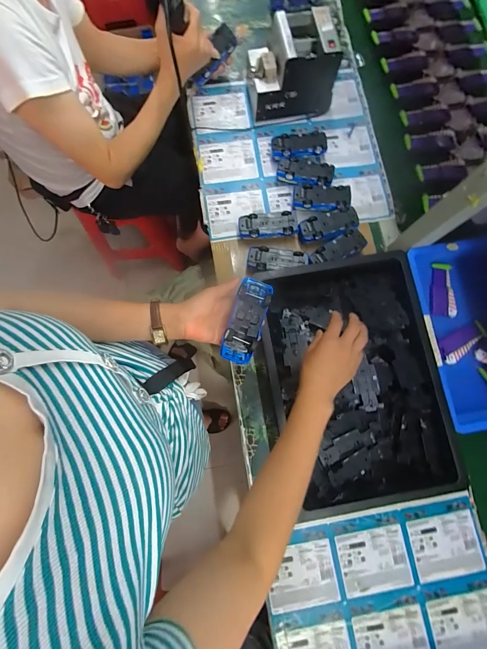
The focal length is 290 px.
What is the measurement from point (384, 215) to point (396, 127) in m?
0.250

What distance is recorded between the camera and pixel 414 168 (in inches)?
27.82

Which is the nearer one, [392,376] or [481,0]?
[481,0]

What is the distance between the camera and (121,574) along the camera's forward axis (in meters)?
0.179

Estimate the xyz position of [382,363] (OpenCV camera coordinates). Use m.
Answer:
(0.285, 0.080, 0.601)

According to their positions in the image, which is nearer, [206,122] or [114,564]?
[114,564]

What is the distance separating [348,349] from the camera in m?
0.430

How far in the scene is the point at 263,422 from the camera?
615 mm

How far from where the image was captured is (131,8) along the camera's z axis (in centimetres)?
111.6

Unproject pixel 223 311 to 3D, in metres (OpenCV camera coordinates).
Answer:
(-0.031, -0.020, 0.455)

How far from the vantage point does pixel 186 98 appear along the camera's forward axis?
0.739 m

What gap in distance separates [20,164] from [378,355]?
93.4cm

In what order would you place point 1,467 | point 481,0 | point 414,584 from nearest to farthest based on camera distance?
point 1,467
point 481,0
point 414,584

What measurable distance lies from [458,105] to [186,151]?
75.7cm

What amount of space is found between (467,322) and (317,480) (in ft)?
1.606

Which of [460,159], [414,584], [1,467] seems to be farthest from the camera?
[460,159]

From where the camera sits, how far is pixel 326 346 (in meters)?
0.431

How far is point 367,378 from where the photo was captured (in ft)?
1.895

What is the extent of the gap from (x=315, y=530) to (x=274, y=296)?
0.474 m

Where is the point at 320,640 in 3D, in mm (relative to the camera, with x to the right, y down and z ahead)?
(145, 597, 553)

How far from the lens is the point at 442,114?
75.0 centimetres

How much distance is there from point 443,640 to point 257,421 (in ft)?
1.756

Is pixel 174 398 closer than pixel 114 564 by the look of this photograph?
No
